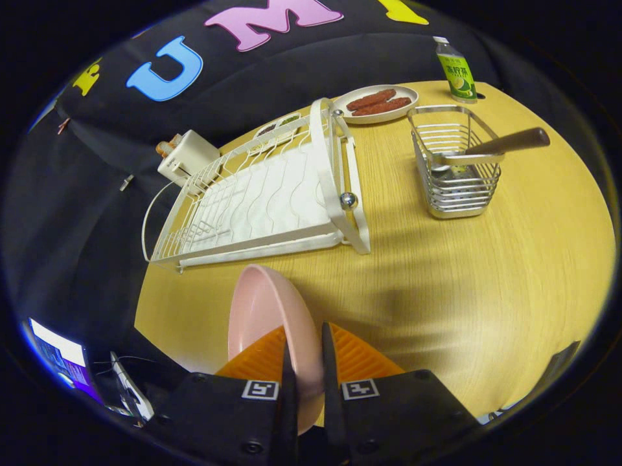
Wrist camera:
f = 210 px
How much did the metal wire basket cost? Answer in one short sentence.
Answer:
The photo can't show what the basket cost.
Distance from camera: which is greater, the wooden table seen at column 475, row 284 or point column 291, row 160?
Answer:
point column 291, row 160
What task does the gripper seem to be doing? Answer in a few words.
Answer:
putting a pink dish in the rack
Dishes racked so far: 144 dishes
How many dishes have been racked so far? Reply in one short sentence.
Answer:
So far, 144 dishes have been racked.
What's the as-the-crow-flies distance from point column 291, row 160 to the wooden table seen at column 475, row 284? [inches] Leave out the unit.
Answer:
14.7
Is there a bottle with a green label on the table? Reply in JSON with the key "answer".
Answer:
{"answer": "yes"}
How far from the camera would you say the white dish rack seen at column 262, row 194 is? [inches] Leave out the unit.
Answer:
14.6
